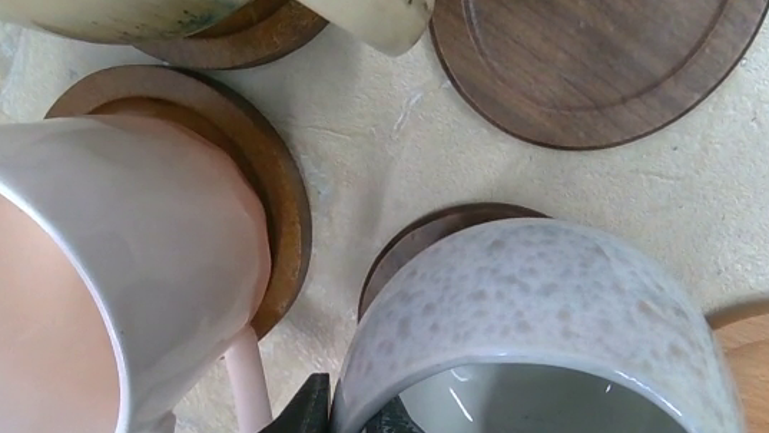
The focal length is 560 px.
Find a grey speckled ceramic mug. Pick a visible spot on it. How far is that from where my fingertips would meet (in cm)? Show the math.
Where the fingertips would meet: pixel (351, 388), depth ≈ 14.8 cm
Grey speckled ceramic mug: pixel (536, 343), depth ≈ 9.4 cm
Ahead = object depth - fingertip depth = 9.4 - 14.8 = -5.4 cm
Right of the fingertips ≈ 3.4 cm
Down from the fingertips ≈ -1.7 cm
Straight-line distance = sqrt(ahead^2 + right^2 + down^2) = sqrt((-5.4)^2 + 3.4^2 + (-1.7)^2) = 6.6 cm
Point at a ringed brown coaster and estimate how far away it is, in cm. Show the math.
Position in the image: (580, 46)
Edges: (436, 47), (748, 47)
Apparent size = 748 - 436 = 312 px
Physical size ≈ 8.3 cm
Distance = focal length * physical size / apparent size = 560 * 8.3 / 312 = 14.9 cm
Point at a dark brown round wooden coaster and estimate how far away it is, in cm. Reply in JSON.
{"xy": [275, 25], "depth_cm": 16.7}
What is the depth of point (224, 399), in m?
0.24
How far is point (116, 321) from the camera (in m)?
0.11
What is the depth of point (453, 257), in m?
0.12
